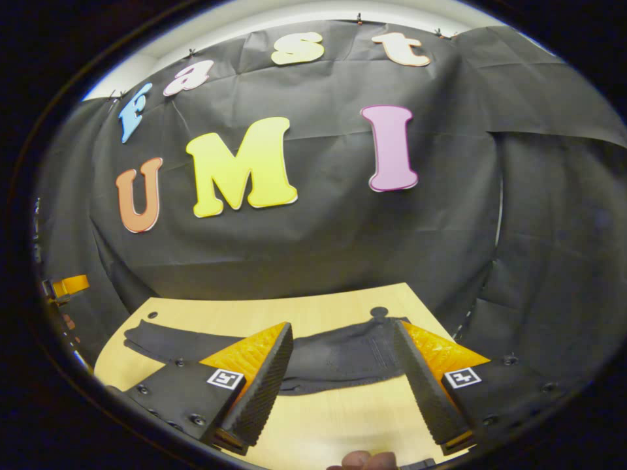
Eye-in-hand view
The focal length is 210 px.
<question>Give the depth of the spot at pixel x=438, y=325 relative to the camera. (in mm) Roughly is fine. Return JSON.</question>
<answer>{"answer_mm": 417}</answer>
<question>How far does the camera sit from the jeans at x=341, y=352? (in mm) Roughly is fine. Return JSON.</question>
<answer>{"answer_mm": 397}</answer>
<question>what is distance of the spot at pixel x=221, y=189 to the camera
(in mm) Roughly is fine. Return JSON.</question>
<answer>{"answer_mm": 551}</answer>
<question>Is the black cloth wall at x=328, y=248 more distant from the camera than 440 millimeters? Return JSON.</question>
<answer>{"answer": true}</answer>
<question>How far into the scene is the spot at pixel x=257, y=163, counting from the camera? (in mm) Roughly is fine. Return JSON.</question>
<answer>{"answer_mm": 534}</answer>
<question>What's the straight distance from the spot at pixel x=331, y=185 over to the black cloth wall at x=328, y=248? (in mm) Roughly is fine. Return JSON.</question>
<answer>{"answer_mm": 206}</answer>
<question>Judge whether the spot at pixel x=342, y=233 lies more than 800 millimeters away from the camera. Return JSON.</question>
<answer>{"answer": false}</answer>
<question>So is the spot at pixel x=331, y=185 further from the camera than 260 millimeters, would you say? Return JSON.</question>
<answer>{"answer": true}</answer>
